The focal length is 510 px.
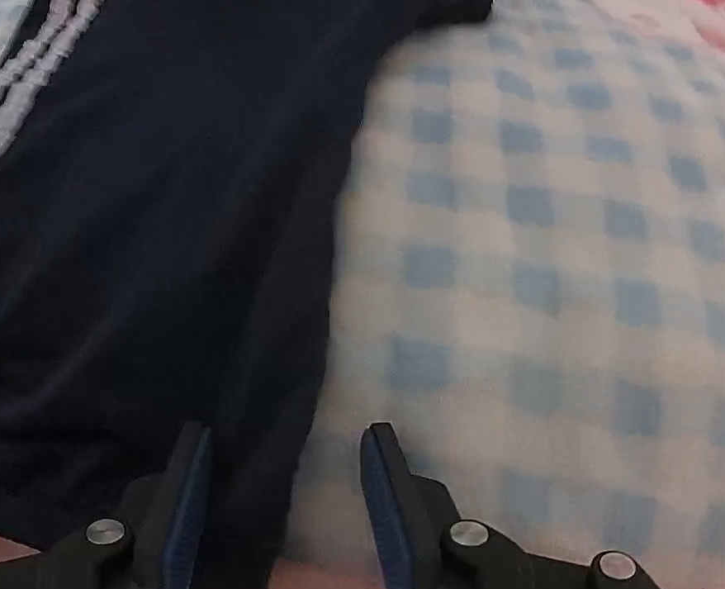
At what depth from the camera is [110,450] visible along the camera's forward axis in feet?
0.36

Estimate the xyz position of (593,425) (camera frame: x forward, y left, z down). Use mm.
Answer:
(114, -58, 31)

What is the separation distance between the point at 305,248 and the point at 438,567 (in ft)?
0.29

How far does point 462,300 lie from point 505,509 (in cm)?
5.4

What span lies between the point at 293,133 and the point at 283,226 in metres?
0.03

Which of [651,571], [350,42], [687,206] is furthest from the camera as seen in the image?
[350,42]

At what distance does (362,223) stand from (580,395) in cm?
7.6

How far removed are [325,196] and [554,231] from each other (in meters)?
0.07

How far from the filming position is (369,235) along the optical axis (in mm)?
142

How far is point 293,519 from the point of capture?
0.365ft

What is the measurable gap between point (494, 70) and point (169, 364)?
15.1 cm

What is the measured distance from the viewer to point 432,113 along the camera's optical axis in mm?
164

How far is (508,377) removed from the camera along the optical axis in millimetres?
121

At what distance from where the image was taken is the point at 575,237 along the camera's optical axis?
0.14 m

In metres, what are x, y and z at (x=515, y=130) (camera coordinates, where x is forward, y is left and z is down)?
(0.158, -0.052, -0.054)

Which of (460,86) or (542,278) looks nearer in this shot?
(542,278)

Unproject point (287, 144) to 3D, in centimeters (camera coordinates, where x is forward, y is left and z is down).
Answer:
(14.2, 2.1, -4.4)

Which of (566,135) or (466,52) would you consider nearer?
(566,135)

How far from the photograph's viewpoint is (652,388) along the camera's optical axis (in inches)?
4.52

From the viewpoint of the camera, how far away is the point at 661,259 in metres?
0.13

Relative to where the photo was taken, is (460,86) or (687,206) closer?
(687,206)

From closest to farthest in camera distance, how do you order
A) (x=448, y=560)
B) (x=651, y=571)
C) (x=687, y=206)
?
(x=448, y=560)
(x=651, y=571)
(x=687, y=206)

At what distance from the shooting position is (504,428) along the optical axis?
116 mm
